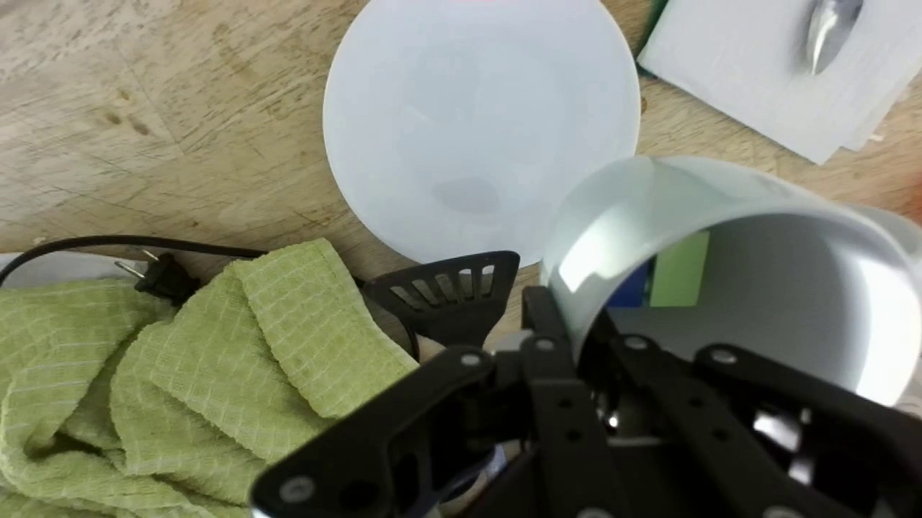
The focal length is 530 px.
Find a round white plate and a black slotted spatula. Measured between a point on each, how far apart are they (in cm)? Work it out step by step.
Round white plate: at (476, 93), depth ≈ 28.3 cm
Black slotted spatula: at (452, 309), depth ≈ 33.4 cm
Difference across the image ≈ 12.1 cm
Depth difference = 33.4 - 28.3 = 5.1 cm
Straight-line distance = √(difference across the image² + depth difference²) = √(12.1² + 5.1²) = 13.1 cm
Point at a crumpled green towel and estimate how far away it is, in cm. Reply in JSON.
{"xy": [209, 382], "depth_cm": 29.3}
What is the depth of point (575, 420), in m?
0.093
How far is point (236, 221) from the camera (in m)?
0.315
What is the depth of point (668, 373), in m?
0.112
